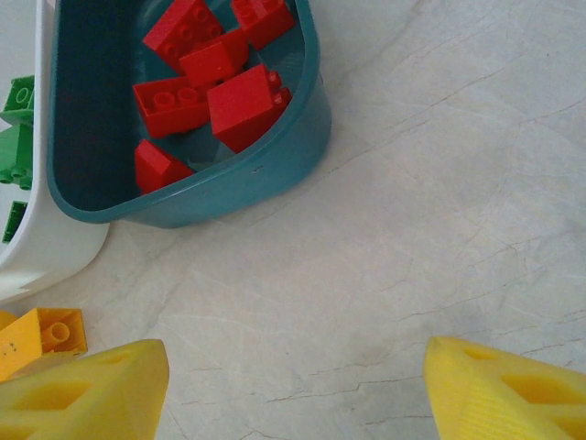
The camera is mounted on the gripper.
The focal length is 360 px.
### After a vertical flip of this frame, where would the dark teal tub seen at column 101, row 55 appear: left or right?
left

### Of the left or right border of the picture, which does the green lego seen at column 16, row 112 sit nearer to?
left

